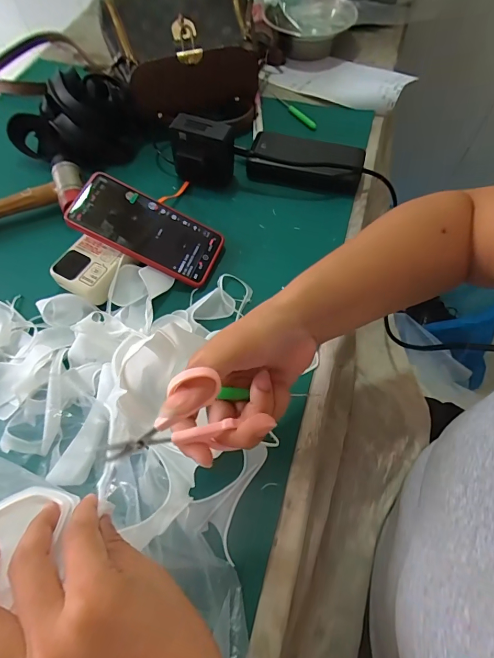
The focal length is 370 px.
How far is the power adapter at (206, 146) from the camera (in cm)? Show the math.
Edge pixels: (202, 118), (202, 187)
Physical size parallel to the image plane ≈ 9.1 cm
Size in pixels = 187 - 118 = 69 px
Depth = focal length · physical size / size in pixels = 370 · 9.1 / 69 = 48.8 cm
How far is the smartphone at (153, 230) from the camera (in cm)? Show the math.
Edge pixels: (77, 195), (215, 264)
Physical size parallel to the image plane ≈ 17.7 cm
Size in pixels = √((215 - 77)² + (264 - 195)²) = 154 px
Depth = focal length · physical size / size in pixels = 370 · 17.7 / 154 = 42.5 cm
